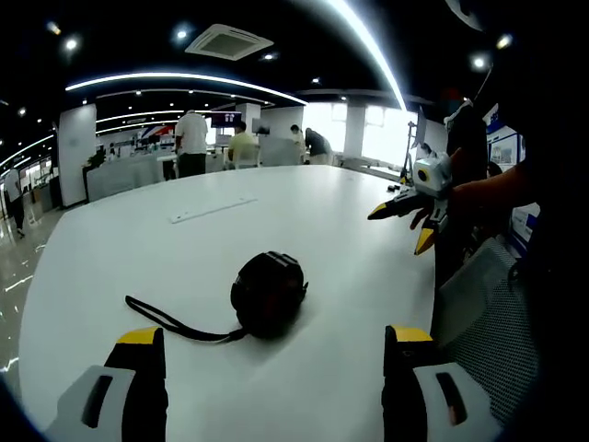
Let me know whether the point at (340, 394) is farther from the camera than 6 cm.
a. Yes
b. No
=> a
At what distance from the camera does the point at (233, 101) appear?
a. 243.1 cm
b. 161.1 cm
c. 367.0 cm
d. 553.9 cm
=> d
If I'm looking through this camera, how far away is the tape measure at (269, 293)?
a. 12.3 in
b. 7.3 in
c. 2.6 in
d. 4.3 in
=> b
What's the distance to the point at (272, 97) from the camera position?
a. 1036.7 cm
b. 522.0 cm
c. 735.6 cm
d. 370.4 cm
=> b
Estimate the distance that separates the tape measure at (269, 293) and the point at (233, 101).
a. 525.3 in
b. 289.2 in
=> b
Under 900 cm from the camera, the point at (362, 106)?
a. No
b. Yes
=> b
